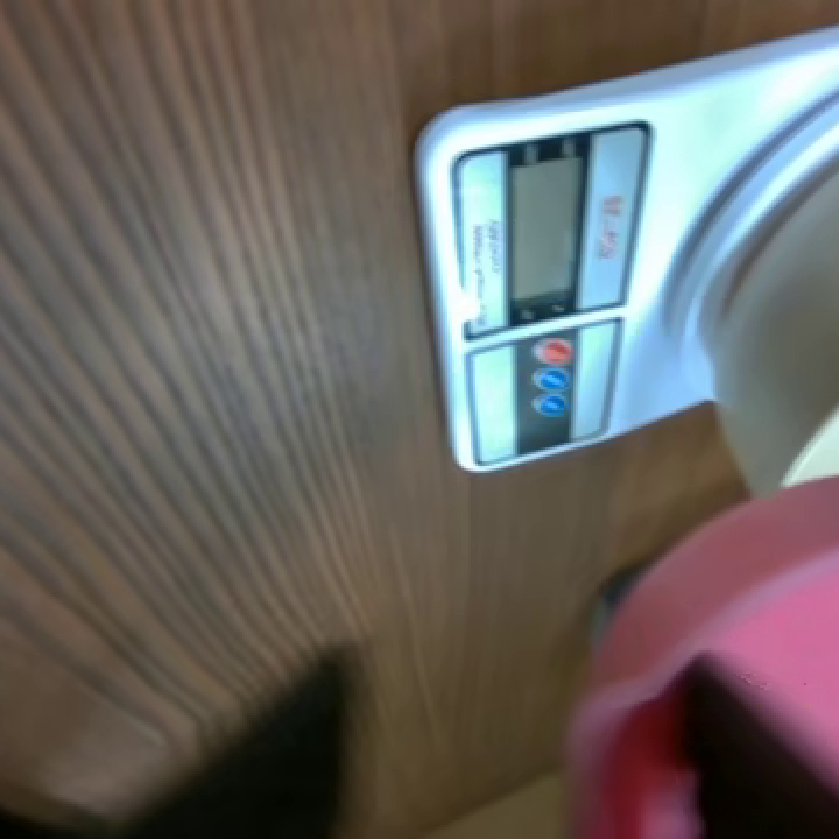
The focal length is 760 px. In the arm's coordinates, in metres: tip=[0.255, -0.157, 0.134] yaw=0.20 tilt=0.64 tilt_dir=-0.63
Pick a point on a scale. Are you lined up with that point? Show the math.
Scale: pixel (611, 189)
Where the gripper would land, going straight down: (245, 115)
Gap right in the picture ≈ 0.088 m
Gap up in the picture ≈ -0.032 m
Picture right, in the arm's axes = (cos(yaw), sin(yaw)) = (cos(0.20), sin(0.20)) = (0.980, 0.199)
Picture up, in the arm's axes = (-sin(yaw), cos(yaw)) = (-0.199, 0.980)
Move = gap right × picture right + gap up × picture up = 0.088 × (0.980, 0.199) + (-0.032) × (-0.199, 0.980) = (0.093, -0.014) m
Goal = tip + move = (0.255, -0.157) + (0.093, -0.014) = (0.348, -0.171) m
Distance to move = √(0.093² + (-0.014)²) = 0.094 m
Lined up (within 0.02 m)? 0.094 ≥ 0.02, so no
